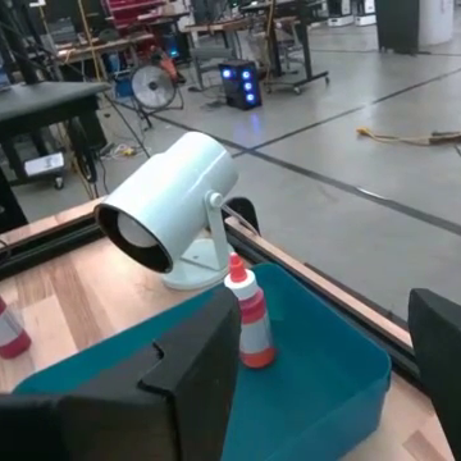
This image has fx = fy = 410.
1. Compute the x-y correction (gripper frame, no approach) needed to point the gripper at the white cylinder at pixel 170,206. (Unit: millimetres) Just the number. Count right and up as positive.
-136, -76
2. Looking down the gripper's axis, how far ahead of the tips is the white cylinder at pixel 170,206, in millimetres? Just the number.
334
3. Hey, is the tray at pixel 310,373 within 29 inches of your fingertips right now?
Yep
